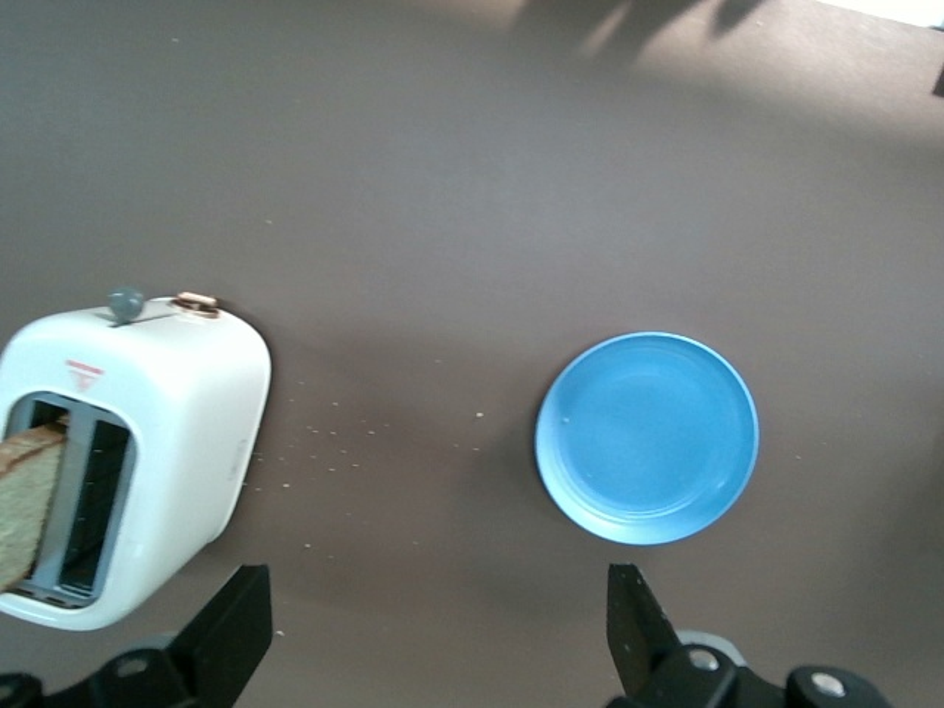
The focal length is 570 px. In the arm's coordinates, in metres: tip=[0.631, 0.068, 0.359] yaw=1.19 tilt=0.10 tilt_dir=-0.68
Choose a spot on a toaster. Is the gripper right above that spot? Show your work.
Toaster: pixel (170, 429)
Spot straight below the gripper: (477, 352)
Gap right in the image ≈ -0.200 m
Gap up in the image ≈ -0.021 m
Image right, in the arm's axes = (cos(yaw), sin(yaw)) = (cos(1.19), sin(1.19)) = (0.372, 0.928)
Image up, in the arm's axes = (-sin(yaw), cos(yaw)) = (-0.928, 0.372)
Move = gap right · image right + gap up · image up = -0.200 · (0.372, 0.928) + (-0.021) · (-0.928, 0.372) = (-0.055, -0.193) m
Target = tip + move = (0.631, 0.068) + (-0.055, -0.193) = (0.576, -0.125) m
Length of the move = √((-0.055)² + (-0.193)²) = 0.201 m
Lined up (within 0.02 m)? 0.201 ≥ 0.02, so no
